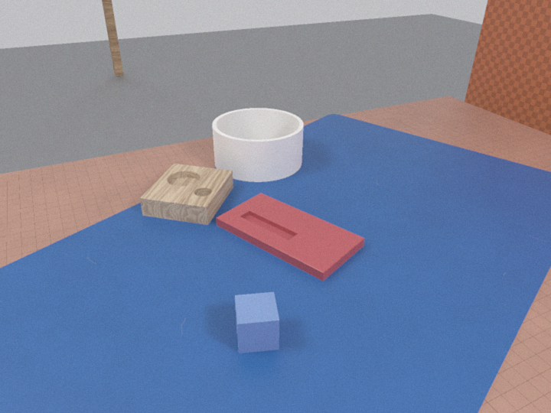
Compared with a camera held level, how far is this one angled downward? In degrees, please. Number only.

31

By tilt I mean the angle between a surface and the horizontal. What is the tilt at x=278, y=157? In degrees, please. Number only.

90

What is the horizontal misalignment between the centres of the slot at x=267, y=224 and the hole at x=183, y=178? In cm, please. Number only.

11

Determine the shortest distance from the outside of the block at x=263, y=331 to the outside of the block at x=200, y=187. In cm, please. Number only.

13

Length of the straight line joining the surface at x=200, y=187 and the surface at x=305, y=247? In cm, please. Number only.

13

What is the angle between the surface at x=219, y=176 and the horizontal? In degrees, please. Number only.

0

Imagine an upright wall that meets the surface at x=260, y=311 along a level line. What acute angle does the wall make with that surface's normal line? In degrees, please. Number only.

0

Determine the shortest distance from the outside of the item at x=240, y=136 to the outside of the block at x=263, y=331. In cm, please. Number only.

22

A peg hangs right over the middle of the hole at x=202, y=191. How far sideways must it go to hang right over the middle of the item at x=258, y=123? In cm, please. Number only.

13

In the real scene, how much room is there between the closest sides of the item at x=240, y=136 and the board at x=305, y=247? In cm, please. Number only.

4

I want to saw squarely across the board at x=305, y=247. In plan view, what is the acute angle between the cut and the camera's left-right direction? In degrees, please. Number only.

50

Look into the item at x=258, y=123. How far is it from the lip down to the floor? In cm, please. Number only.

5

